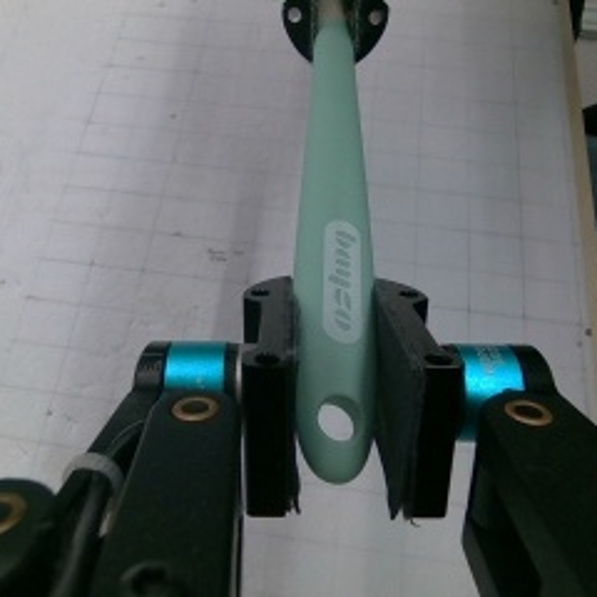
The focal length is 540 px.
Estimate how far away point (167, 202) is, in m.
0.253
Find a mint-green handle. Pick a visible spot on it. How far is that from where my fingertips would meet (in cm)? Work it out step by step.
Where the fingertips would meet: pixel (324, 333), depth ≈ 11.4 cm
Mint-green handle: pixel (334, 254), depth ≈ 11.6 cm
Ahead = object depth - fingertip depth = 11.6 - 11.4 = 0.2 cm
Right of the fingertips ≈ 0.2 cm
Down from the fingertips ≈ -1.6 cm
Straight-line distance = sqrt(ahead^2 + right^2 + down^2) = sqrt(0.2^2 + 0.2^2 + (-1.6)^2) = 1.6 cm
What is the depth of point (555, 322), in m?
0.228
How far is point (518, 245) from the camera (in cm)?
24.3
